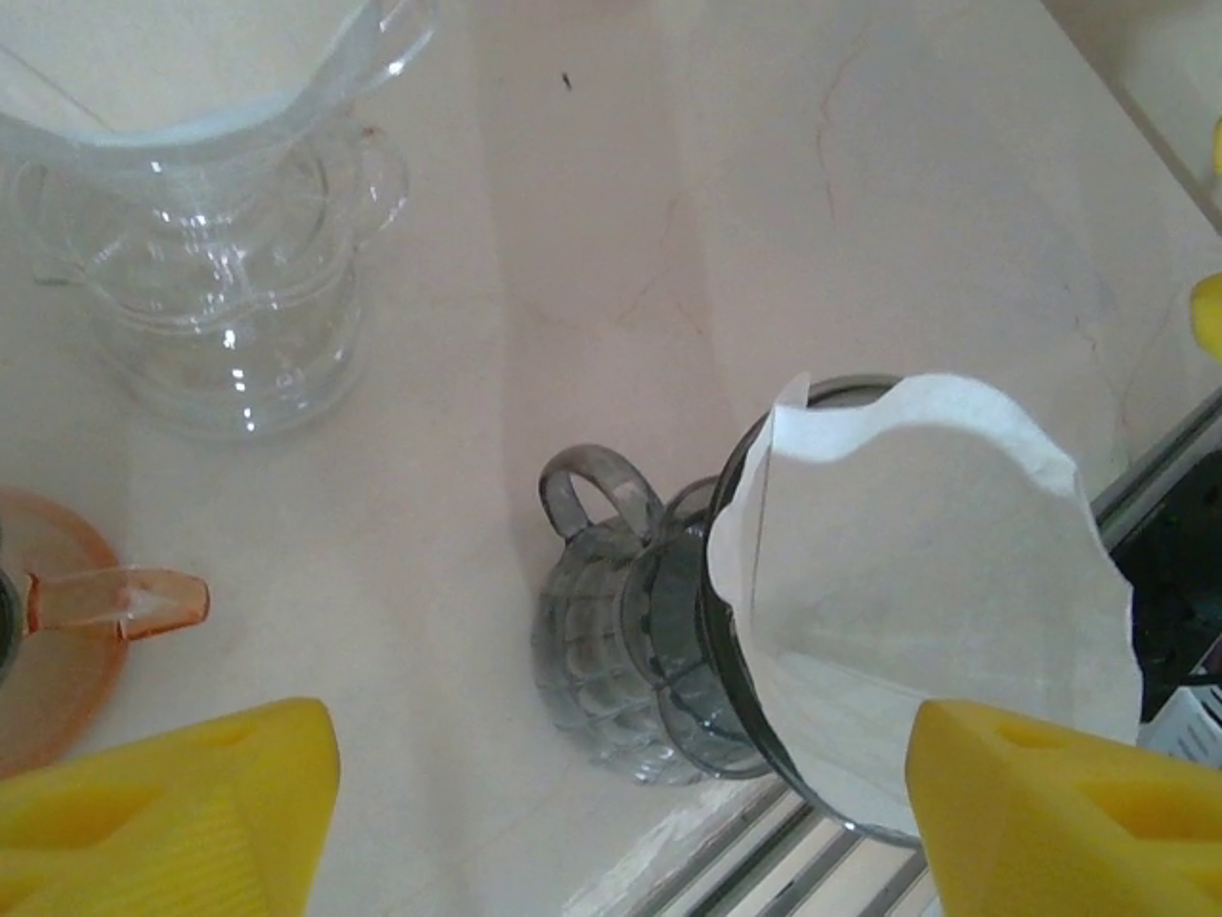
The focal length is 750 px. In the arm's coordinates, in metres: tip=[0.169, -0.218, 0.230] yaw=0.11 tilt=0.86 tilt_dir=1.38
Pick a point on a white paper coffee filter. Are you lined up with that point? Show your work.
White paper coffee filter: at (905, 549)
Where the gripper would land if it went straight down: (441, 744)
Error right in the image ≈ 0.109 m
Error up in the image ≈ 0.049 m
Image right, in the arm's axes = (cos(yaw), sin(yaw)) = (cos(0.11), sin(0.11)) = (0.994, 0.110)
Image up, in the arm's axes = (-sin(yaw), cos(yaw)) = (-0.110, 0.994)
Move = error right × image right + error up × image up = 0.109 × (0.994, 0.110) + 0.049 × (-0.110, 0.994) = (0.103, 0.061) m
Target = tip + move = (0.169, -0.218) + (0.103, 0.061) = (0.272, -0.157) m
Distance to move = √(0.103² + 0.061²) = 0.120 m
Lined up (within 0.02 m)? 0.120 ≥ 0.02, so no
